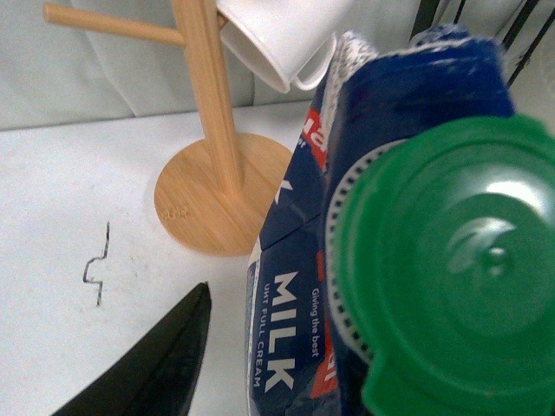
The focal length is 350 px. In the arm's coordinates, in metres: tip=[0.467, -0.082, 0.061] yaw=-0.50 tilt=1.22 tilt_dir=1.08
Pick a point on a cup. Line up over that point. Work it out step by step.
Cup: at (276, 36)
Going straight down, the gripper lands at: (305, 299)
Offset right in the image ≈ -0.009 m
Offset up in the image ≈ 0.136 m
Image right, in the arm's axes = (cos(yaw), sin(yaw)) = (cos(-0.50), sin(-0.50)) = (0.878, -0.479)
Image up, in the arm's axes = (-sin(yaw), cos(yaw)) = (0.479, 0.878)
Move = offset right × image right + offset up × image up = -0.009 × (0.878, -0.479) + 0.136 × (0.479, 0.878) = (0.057, 0.124) m
Goal = tip + move = (0.467, -0.082) + (0.057, 0.124) = (0.524, 0.042) m
Length of the move = √(0.057² + 0.124²) = 0.136 m
Lined up already (within 0.02 m)? 0.136 ≥ 0.02, so no
